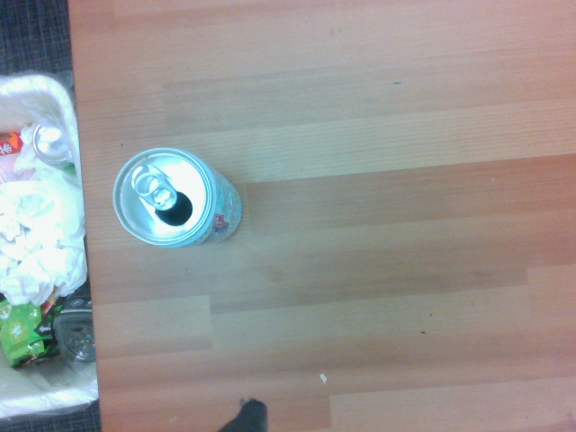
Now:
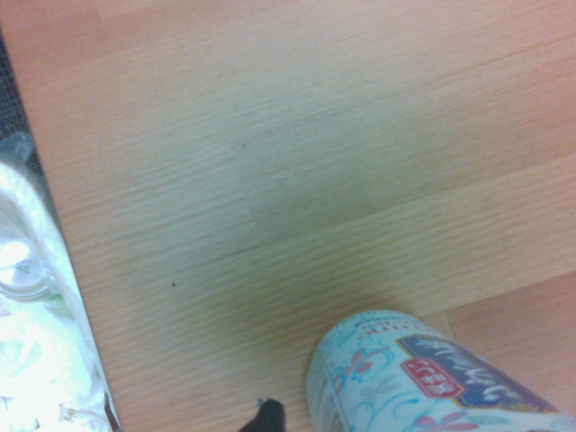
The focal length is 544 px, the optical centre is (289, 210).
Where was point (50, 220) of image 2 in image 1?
[74, 115]
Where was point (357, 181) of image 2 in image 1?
[216, 115]
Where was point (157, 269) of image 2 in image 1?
[115, 136]
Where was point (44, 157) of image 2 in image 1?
[76, 74]
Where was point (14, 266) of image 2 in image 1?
[50, 143]
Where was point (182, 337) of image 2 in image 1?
[120, 169]
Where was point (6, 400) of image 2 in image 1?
[25, 231]
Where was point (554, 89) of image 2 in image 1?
[316, 92]
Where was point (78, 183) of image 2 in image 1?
[89, 89]
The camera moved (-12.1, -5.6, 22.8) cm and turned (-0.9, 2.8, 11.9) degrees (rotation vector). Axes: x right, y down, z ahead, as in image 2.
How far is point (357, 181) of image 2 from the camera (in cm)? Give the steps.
Same point in image 1: (216, 115)
Lens distortion: small
Corrected for the turn = (216, 115) rotated by (0.9, -2.8, -11.9) degrees = (170, 125)
Disparity in x = 170 - 357 = -187 px
Pixels from centre = 170 - 289 = -119 px
Depth = (focal length * move right - pixels from centre * move ahead) / disparity = (544 * (-12.1) - (-119) * 22.8) / (-187) = (-6582.4 - (-2713.2)) / (-187) = -3869.2 / (-187) = 20.7 cm
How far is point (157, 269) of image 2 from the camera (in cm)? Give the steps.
Same point in image 1: (115, 136)
Lens distortion: small
Corrected for the turn = (115, 136) rotated by (0.9, -2.8, -11.9) degrees = (72, 167)
Disparity in y = 167 - 269 = -102 px
Pixels from centre = 167 - 210 = -43 px
Depth = (focal length * move down - pixels from centre * move ahead) / disparity = (544 * (-5.6) - (-43) * 22.8) / (-102) = (-3046.4 - (-980.4)) / (-102) = -2066 / (-102) = 20.3 cm
